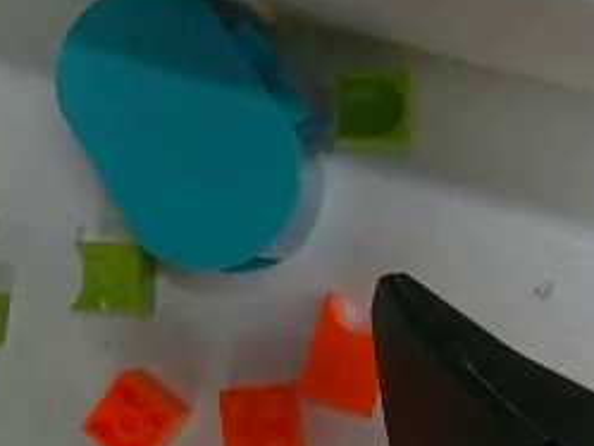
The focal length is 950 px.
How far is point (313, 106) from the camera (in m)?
0.213
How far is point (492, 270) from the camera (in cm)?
20.0
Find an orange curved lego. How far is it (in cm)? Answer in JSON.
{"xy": [339, 378], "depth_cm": 19.2}
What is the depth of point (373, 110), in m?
0.201
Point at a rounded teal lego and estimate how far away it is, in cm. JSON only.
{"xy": [187, 115], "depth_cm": 18.9}
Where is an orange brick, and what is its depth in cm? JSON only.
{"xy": [139, 418], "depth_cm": 20.2}
